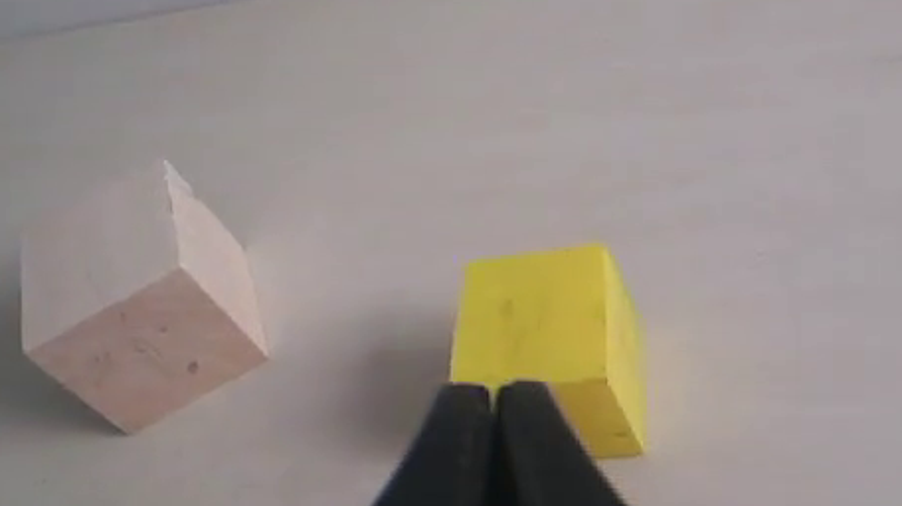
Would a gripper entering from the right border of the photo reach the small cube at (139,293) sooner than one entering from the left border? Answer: no
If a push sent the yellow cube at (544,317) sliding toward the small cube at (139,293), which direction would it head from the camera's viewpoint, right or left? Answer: left
